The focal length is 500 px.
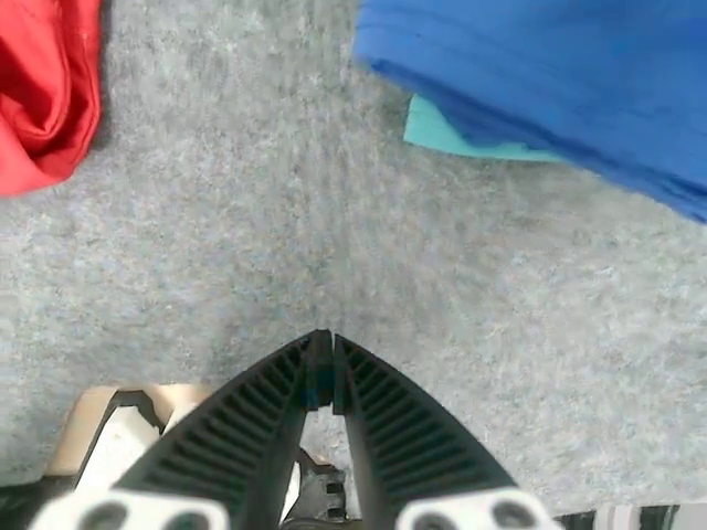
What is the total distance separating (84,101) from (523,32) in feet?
0.535

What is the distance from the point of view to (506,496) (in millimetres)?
78

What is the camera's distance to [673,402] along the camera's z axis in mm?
260

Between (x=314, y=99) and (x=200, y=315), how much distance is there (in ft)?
0.365

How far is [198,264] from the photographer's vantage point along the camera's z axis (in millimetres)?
226

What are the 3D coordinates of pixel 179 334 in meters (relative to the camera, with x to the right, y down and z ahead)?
(-0.087, 0.032, 0.237)

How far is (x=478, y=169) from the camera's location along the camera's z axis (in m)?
0.216

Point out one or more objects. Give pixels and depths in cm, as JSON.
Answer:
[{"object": "blue shirt", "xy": [530, 77], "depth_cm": 15.3}]

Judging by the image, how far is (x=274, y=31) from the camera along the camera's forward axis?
0.194 metres

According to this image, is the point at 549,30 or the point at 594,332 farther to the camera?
the point at 594,332

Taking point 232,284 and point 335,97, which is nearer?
point 335,97

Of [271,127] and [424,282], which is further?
[424,282]

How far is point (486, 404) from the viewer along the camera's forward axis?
0.255 m

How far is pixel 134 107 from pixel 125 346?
11.1 cm

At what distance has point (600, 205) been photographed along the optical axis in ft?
0.732

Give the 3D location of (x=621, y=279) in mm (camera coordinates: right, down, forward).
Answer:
(121, 7, 235)

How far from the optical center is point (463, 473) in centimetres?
8.5

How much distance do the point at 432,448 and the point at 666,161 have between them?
0.373ft
